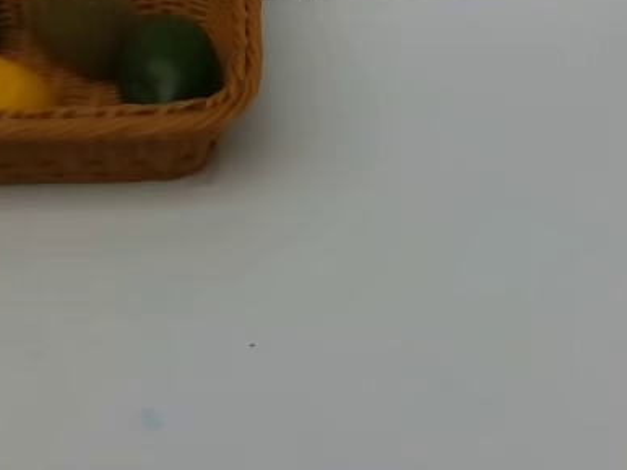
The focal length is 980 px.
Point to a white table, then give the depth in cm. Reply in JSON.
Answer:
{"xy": [460, 267], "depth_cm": 46.8}

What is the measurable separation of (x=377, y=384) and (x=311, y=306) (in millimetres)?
53

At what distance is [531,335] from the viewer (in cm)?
43.7

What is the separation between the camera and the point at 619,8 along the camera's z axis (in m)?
0.62

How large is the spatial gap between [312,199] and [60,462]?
0.610 ft

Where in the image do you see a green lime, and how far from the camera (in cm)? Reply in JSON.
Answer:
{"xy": [169, 57], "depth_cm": 49.9}

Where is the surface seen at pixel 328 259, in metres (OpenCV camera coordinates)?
(0.008, 0.012, 0.474)

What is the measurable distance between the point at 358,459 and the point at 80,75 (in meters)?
0.30

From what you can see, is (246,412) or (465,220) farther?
(465,220)

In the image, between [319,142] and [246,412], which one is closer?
[246,412]

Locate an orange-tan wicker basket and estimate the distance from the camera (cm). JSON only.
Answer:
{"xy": [241, 39], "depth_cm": 49.7}

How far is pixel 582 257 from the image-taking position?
47.1 cm

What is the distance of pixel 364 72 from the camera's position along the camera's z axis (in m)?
0.58

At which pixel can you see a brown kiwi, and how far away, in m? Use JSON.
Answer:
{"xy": [78, 13], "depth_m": 0.549}

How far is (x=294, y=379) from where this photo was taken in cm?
42.3

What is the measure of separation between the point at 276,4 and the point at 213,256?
0.23 metres

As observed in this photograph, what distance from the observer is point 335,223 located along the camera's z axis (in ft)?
1.61

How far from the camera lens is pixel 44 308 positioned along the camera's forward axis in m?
0.46

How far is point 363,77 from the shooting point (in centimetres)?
57.8

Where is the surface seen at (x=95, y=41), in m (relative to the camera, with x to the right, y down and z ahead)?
(-0.123, -0.108, 0.552)

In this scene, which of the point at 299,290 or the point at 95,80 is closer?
the point at 299,290
